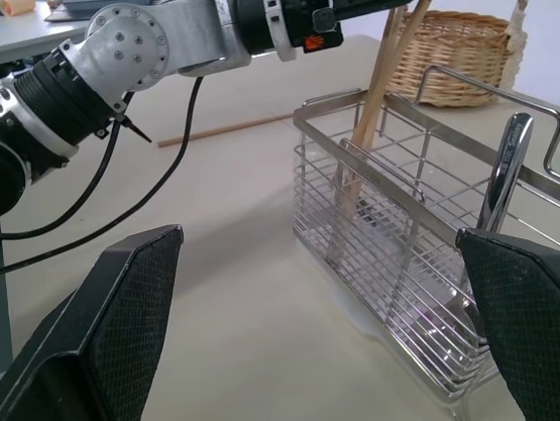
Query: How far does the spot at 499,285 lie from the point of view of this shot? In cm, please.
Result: ~8.6 centimeters
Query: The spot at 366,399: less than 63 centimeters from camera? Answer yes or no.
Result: yes
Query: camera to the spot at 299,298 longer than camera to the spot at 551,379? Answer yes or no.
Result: yes
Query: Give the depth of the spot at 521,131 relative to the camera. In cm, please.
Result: ~21.6 centimeters
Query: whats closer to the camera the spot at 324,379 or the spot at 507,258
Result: the spot at 507,258
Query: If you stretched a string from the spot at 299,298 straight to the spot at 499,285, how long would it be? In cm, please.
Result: ~26.8 centimeters
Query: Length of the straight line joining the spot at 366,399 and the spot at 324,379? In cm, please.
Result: ~3.2 centimeters
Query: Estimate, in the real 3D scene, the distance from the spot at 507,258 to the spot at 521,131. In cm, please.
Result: ~16.4 centimeters
